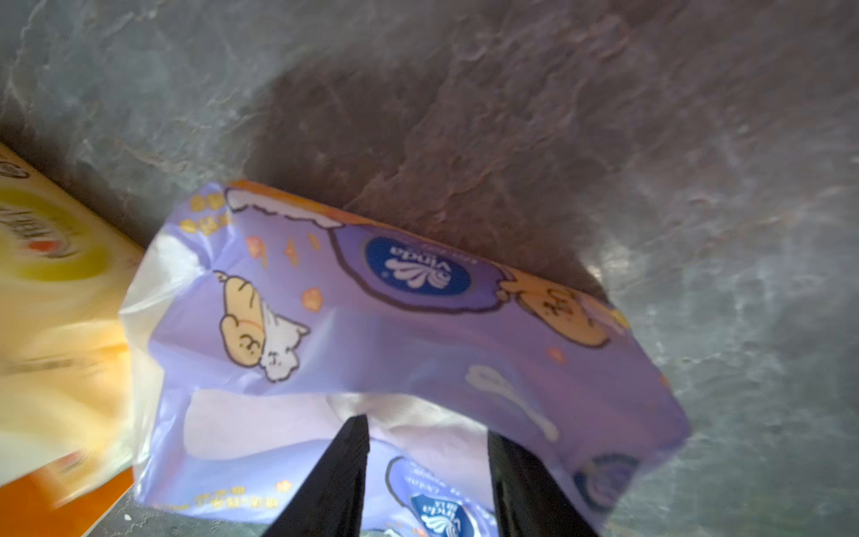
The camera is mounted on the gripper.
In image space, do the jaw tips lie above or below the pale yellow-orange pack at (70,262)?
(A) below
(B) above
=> A
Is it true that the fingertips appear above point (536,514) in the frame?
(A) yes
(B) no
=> A
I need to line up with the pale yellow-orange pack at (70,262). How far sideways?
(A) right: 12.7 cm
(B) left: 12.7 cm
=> B
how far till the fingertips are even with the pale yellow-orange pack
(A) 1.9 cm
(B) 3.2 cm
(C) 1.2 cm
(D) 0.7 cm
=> B
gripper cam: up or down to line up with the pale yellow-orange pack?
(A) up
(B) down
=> A
